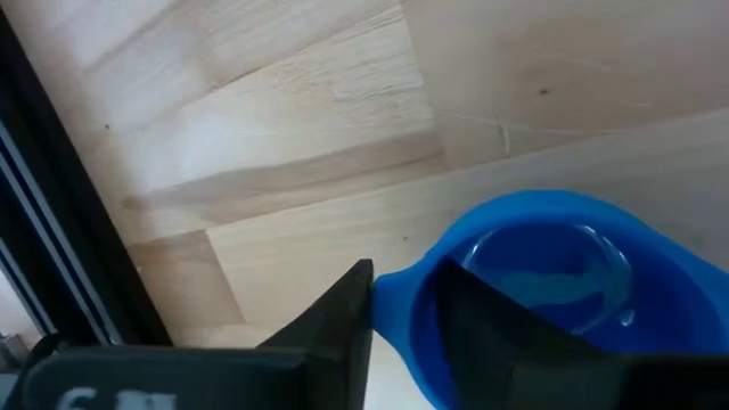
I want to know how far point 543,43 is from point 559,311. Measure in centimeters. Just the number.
6.9
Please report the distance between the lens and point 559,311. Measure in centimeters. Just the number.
10.0
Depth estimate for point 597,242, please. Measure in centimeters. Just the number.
9.1
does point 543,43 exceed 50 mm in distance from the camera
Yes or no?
yes
